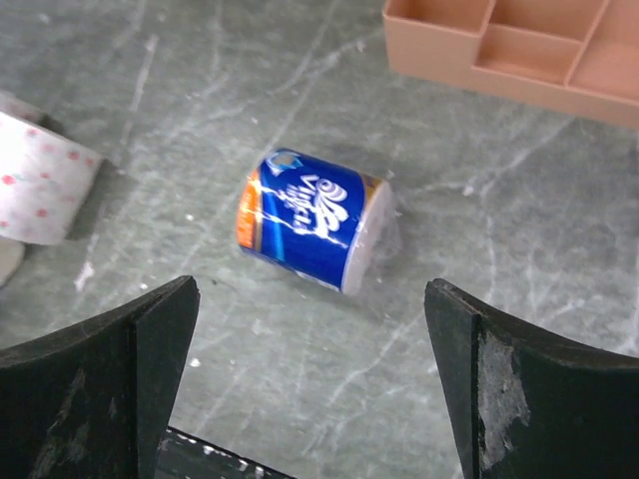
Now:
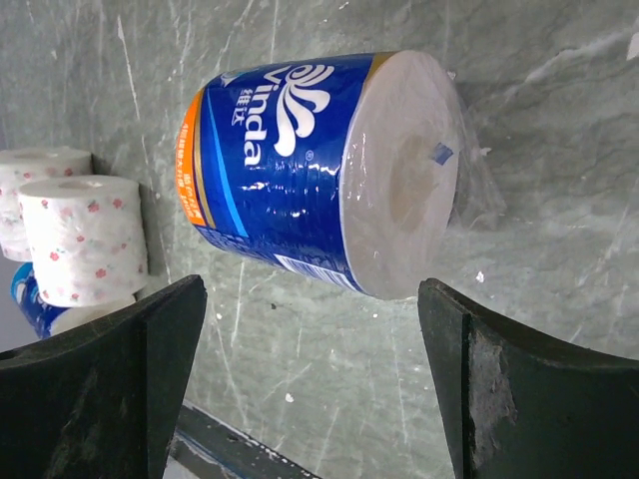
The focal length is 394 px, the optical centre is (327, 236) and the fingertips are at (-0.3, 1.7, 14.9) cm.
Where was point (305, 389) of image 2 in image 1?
[216, 354]
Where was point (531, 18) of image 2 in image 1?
[433, 164]
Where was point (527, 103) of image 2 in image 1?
[423, 198]
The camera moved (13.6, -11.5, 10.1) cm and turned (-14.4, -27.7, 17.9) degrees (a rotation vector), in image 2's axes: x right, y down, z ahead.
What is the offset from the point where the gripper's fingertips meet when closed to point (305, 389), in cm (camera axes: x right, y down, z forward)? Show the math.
In image 1: (216, 354)
Lens distortion: small
Without the rotation = (216, 354) rotated by (14.4, 27.7, -17.9) degrees = (434, 249)
Shift in y = 249 - 389 = -140 px
Pixels from centre = 249 - 236 = 13 px
Depth = (focal length * move down - pixels from centre * move ahead) / shift = (394 * (-11.5) - 13 * 10.1) / (-140) = (-4531 - 131.3) / (-140) = -4662.3 / (-140) = 33.3 cm
Right of the camera = (x - centre x) * depth / focal length = (305 - 327) * 33.3 / 394 = -1.9 cm
Down from the camera = (y - centre y) * depth / focal length = (389 - 236) * 33.3 / 394 = 12.9 cm
From the fingertips = (right, down, depth) - fingertips = (-1.9, 12.9, 33.3) - (-0.3, 1.7, 14.9) = (-1.6, 11.2, 18.4) cm
Would the fingertips close on that exact spot? no
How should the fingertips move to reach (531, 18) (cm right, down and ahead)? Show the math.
In image 1: (433, 164)
Lens distortion: small
Without the rotation = (433, 164) rotated by (14.4, 27.7, -17.9) degrees = (654, -70)
Shift in x = 654 - 531 = 123 px
Pixels from centre = 654 - 327 = 327 px
Depth = (focal length * move right - pixels from centre * move ahead) / shift = (394 * 13.6 - 327 * 10.1) / 123 = (5358.4 - 3302.7) / 123 = 2055.7 / 123 = 16.7 cm
Right of the camera ≈ 8.8 cm
Down from the camera ≈ -9.4 cm
From the fingertips = (right, down, depth) - fingertips = (8.8, -9.4, 16.7) - (-0.3, 1.7, 14.9) = (9.1, -11.1, 1.8) cm
Would the fingertips close on that exact spot? no
